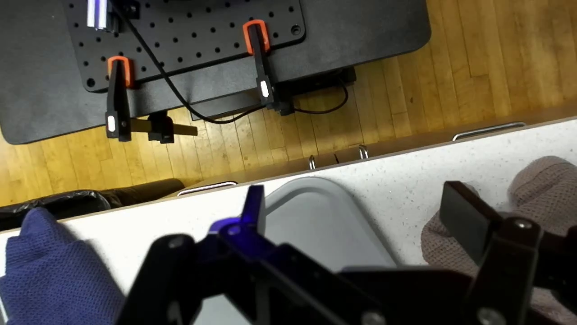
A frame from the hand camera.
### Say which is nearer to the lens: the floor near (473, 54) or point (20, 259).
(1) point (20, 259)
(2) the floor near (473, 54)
1

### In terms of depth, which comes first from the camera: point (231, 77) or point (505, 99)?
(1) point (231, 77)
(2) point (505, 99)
1

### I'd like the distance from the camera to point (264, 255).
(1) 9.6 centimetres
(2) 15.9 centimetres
1

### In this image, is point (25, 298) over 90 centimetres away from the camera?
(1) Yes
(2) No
2

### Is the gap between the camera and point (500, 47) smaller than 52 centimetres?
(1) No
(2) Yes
1

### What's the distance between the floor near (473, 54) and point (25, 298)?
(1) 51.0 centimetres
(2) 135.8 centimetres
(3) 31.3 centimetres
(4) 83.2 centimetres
2

